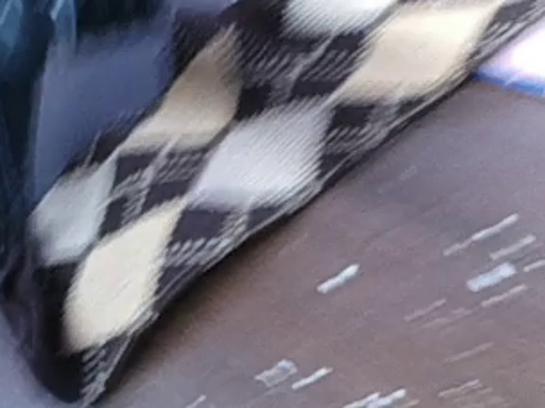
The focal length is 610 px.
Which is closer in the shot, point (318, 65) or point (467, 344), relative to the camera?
point (467, 344)

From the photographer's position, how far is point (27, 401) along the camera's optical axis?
16.5cm

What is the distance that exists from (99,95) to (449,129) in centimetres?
13.5

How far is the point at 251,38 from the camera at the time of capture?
0.21 meters

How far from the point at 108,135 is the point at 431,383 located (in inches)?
5.49

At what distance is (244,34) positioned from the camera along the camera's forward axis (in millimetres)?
211

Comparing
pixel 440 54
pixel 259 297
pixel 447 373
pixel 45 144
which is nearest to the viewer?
pixel 447 373

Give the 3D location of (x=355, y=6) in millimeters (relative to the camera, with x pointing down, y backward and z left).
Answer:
(-70, -209, -31)

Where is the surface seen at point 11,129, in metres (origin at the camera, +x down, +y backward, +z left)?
(-0.022, -0.162, 0.074)

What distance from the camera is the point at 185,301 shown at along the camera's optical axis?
0.17 meters

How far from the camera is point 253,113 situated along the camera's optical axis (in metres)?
0.20

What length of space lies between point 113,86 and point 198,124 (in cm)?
5.5

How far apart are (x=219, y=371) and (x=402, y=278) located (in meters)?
0.06

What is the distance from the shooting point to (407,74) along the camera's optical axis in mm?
190

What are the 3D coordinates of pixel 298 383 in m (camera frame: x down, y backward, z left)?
(0.045, -0.151, -0.007)

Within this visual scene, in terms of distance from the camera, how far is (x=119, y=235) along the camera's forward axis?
0.18 metres

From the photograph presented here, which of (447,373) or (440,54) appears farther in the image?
(440,54)

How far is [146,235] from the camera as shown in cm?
17.9

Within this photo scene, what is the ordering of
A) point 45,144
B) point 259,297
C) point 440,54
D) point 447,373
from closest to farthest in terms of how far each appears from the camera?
1. point 447,373
2. point 259,297
3. point 440,54
4. point 45,144

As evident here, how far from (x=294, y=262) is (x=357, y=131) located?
47 mm

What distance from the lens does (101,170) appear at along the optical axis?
7.93 inches

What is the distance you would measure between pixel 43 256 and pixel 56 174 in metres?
0.04

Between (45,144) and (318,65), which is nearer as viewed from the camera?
(318,65)
